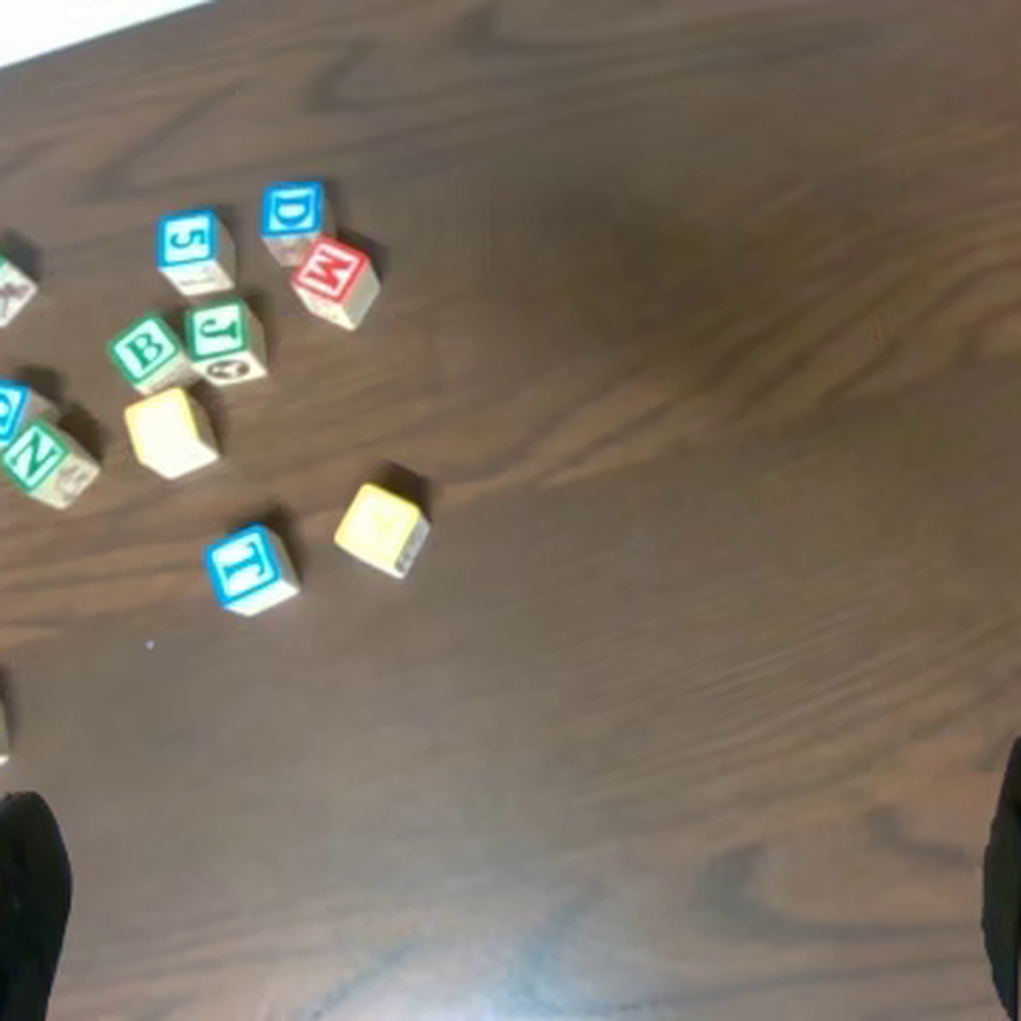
Q1. Estimate the plain yellow cube at pixel (384, 528)'s real width, not how big it looks in the image. A rough figure will do.
A1. roughly 38 mm

Q2. Could you estimate how far the plain yellow cube at pixel (384, 528) is from the camera? A rough figure will do.
A2. roughly 421 mm

